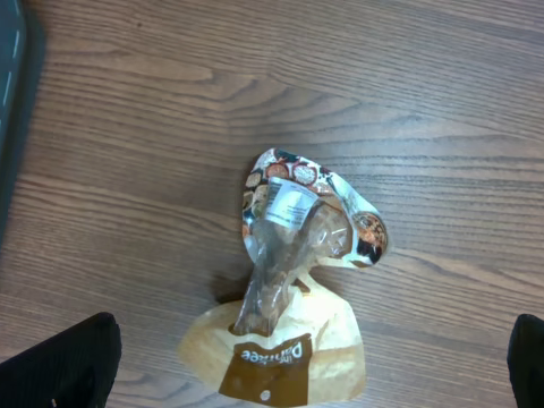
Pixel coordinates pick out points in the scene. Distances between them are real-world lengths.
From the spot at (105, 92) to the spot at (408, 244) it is 30.0 cm.
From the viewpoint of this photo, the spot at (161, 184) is 33.9 cm away.
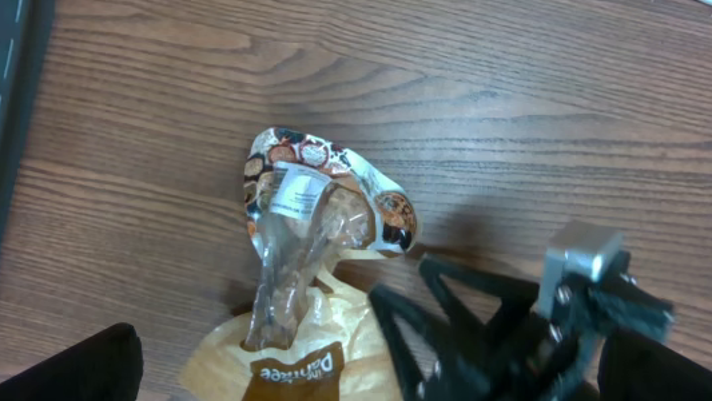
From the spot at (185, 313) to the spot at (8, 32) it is 22.1 cm.
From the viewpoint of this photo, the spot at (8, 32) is 27.3 cm away.
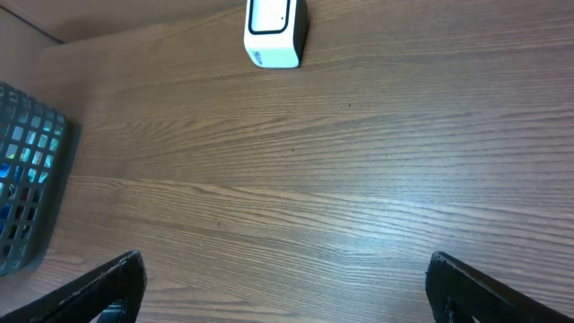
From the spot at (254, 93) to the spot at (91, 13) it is 54.6 cm.
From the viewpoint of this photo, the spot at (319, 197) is 41.9 cm away.
